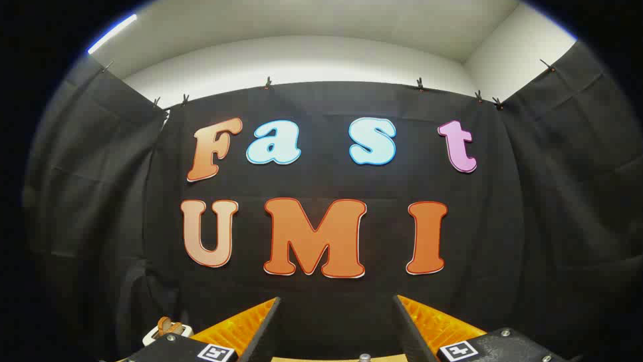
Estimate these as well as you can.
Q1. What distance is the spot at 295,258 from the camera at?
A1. roughly 71.5 cm

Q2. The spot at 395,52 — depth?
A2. roughly 120.2 cm

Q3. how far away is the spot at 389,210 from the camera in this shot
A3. roughly 73.4 cm

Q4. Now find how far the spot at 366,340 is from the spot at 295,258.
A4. roughly 46.1 cm

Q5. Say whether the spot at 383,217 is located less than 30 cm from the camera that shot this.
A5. no

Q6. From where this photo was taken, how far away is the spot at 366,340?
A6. roughly 58.9 cm

